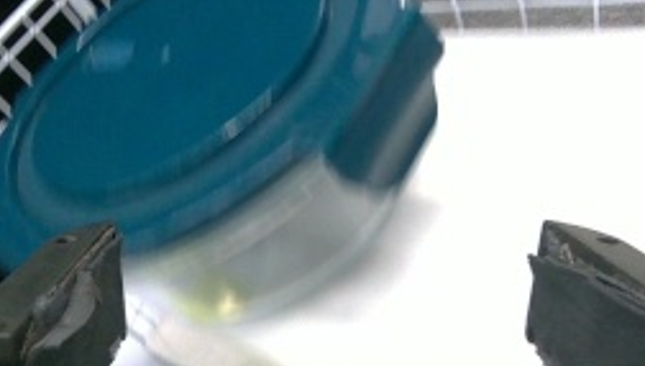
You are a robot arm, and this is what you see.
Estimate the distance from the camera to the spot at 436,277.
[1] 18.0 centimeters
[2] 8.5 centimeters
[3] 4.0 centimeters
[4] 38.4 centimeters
[4] 38.4 centimeters

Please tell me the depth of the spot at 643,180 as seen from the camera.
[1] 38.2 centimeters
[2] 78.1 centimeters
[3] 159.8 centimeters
[1] 38.2 centimeters

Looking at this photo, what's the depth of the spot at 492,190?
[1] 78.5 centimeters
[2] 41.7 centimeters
[2] 41.7 centimeters

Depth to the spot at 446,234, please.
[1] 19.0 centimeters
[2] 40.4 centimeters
[2] 40.4 centimeters

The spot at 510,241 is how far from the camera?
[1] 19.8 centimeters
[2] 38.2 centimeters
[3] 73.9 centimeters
[2] 38.2 centimeters

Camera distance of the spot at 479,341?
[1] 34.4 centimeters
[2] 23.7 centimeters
[1] 34.4 centimeters

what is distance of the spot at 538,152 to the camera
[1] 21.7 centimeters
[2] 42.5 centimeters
[2] 42.5 centimeters

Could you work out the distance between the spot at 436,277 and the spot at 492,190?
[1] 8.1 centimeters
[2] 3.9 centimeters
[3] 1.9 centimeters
[1] 8.1 centimeters

